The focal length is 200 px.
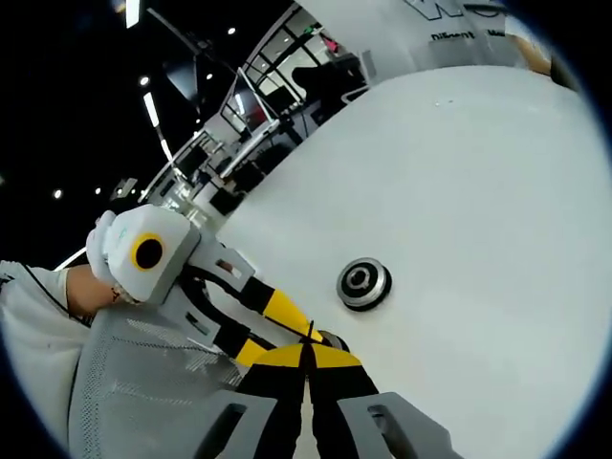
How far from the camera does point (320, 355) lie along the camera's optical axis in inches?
3.44

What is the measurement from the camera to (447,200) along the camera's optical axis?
0.537 ft

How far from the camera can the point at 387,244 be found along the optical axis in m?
0.180

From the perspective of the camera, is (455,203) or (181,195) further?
(181,195)

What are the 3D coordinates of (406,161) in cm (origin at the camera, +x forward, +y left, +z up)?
(23.9, -13.5, 11.3)

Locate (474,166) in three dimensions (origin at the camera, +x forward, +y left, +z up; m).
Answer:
(0.160, -0.189, 0.087)

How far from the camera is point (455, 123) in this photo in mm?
223

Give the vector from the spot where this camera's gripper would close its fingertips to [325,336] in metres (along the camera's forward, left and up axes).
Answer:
(0.011, -0.008, -0.006)

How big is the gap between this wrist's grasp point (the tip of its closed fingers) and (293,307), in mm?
25

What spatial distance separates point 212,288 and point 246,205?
26.7 centimetres

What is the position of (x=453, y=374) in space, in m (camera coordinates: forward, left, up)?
(0.081, -0.090, -0.081)

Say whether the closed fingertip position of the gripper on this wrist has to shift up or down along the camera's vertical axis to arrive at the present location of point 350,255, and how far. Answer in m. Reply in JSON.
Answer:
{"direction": "up", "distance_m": 0.049}

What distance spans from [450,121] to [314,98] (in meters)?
1.989

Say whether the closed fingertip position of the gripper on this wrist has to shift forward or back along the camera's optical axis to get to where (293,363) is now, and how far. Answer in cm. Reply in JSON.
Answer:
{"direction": "back", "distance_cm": 4.9}

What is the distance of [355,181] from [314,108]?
193.7 cm

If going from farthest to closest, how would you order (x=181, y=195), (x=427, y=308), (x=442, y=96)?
1. (x=181, y=195)
2. (x=442, y=96)
3. (x=427, y=308)

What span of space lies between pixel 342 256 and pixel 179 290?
0.157 metres

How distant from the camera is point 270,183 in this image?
20.85 inches

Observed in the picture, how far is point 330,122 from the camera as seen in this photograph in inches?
24.37

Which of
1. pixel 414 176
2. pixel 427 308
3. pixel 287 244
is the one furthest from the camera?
pixel 287 244

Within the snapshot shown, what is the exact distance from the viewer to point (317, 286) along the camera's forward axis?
198 millimetres

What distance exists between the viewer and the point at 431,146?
22.6 centimetres

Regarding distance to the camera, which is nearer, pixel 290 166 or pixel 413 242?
pixel 413 242

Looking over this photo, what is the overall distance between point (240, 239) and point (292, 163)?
0.264 m

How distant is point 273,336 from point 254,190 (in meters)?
0.479

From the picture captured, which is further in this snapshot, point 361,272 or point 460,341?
point 361,272

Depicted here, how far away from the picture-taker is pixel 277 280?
0.243 meters
